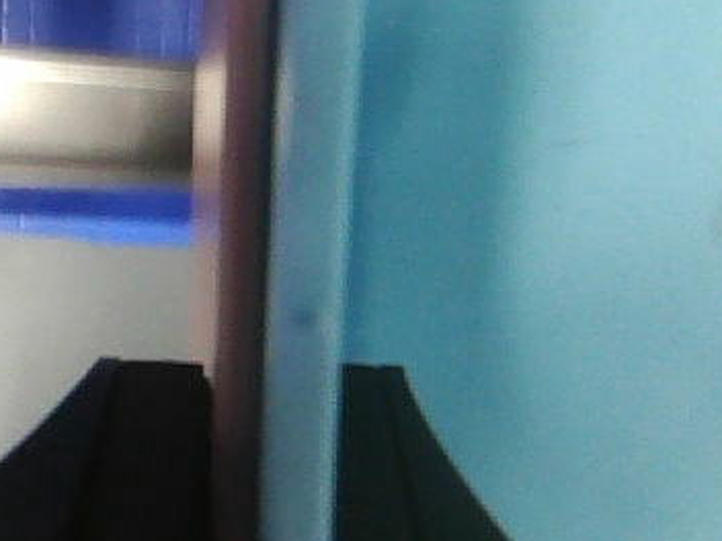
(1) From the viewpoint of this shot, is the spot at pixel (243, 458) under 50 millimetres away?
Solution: no
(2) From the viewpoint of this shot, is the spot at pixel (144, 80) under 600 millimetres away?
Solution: yes
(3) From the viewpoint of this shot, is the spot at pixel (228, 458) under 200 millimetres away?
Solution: yes
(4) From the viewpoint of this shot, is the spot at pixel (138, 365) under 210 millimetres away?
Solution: yes
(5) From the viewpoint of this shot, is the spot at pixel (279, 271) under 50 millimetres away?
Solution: no
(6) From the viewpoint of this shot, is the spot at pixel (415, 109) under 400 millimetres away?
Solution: yes
